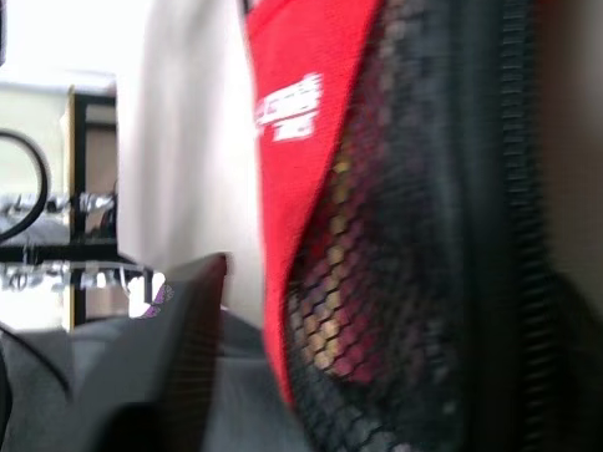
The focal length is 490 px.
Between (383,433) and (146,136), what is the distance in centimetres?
38.5

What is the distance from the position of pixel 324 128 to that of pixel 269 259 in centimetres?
3.4

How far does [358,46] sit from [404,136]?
25 millimetres

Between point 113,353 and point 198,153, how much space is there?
244 millimetres

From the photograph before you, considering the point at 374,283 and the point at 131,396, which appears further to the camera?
the point at 374,283

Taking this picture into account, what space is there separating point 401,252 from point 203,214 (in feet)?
0.733

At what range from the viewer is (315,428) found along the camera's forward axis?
0.325 ft

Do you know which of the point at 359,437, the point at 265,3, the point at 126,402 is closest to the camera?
the point at 126,402

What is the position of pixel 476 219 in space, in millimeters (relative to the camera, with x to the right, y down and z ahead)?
(25, -1, 69)

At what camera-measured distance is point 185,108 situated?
329 mm

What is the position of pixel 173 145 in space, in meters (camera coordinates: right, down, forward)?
(-0.092, -0.059, 0.352)

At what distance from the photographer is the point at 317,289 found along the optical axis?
10.2 cm

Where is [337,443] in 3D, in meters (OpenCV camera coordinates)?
(0.007, 0.042, 0.094)

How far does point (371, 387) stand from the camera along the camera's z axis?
0.089 m

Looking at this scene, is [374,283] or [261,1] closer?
[374,283]

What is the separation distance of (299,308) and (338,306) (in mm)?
11

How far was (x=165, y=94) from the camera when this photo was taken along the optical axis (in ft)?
1.227

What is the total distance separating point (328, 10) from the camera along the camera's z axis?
106 millimetres

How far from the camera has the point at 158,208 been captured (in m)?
0.385

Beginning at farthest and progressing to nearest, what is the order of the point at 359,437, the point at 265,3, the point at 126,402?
1. the point at 265,3
2. the point at 359,437
3. the point at 126,402

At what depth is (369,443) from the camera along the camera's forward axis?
0.287 feet

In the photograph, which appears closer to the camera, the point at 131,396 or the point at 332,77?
the point at 131,396

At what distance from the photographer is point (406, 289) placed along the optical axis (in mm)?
83
